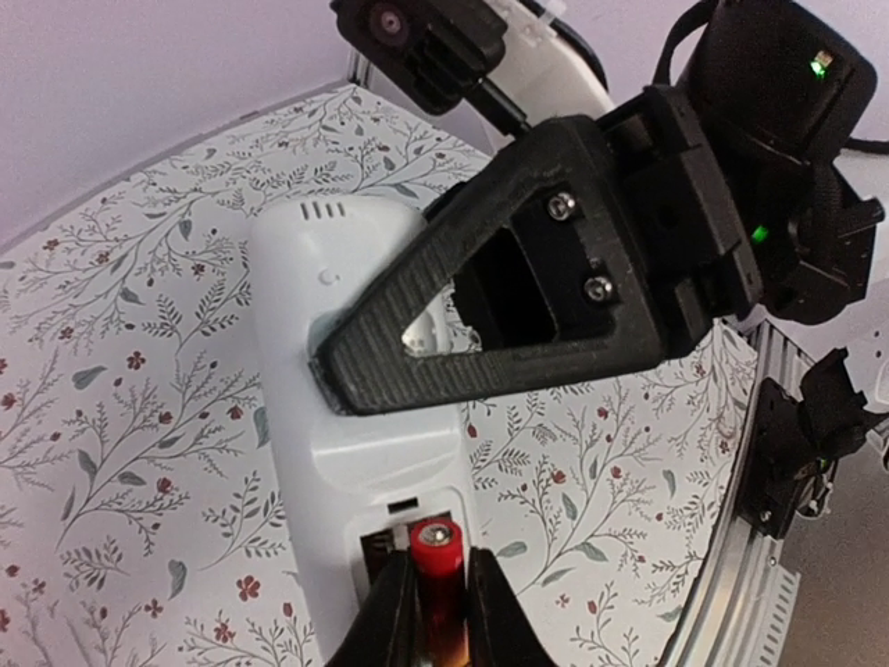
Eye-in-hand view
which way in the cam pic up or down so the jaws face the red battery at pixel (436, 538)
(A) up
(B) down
(A)
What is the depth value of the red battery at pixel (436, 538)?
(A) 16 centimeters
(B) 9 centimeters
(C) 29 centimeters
(B)
